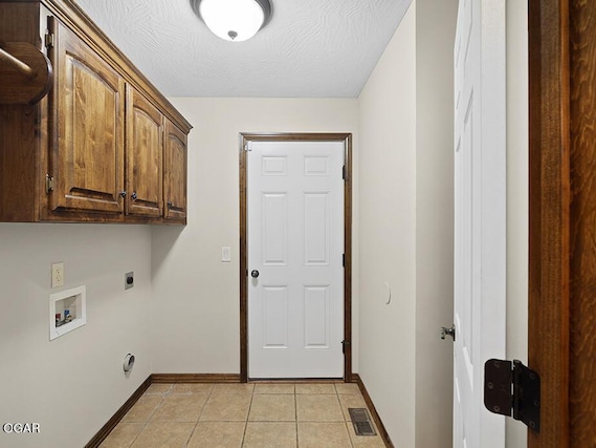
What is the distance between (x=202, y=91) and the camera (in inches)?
111

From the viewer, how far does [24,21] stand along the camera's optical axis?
1174 mm

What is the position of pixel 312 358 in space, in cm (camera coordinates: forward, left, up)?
(297, -13, -117)

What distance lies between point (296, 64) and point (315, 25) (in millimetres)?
468

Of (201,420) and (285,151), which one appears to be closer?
(201,420)

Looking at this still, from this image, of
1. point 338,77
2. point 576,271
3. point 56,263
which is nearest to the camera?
point 576,271

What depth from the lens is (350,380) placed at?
2913 mm

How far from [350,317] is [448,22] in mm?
2210

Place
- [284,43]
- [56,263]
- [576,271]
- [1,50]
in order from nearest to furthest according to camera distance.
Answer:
[576,271] < [1,50] < [56,263] < [284,43]

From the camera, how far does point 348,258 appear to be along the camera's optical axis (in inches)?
115

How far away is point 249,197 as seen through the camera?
2.96 metres

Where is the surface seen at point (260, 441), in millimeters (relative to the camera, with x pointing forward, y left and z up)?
(2122, 237, -1359)

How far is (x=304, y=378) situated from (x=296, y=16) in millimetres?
2698

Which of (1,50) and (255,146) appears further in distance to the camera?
(255,146)

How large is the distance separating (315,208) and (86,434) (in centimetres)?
219

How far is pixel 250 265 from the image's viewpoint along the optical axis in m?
2.97

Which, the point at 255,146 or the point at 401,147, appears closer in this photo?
the point at 401,147

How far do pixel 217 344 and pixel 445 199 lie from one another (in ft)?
7.30

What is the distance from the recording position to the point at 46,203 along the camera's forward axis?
1.22m

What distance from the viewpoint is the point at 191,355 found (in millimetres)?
2935

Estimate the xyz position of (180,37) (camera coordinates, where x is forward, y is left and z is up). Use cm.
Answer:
(199, 69, 110)

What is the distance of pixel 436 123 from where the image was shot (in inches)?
66.7

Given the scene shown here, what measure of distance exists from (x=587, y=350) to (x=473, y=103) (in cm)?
52
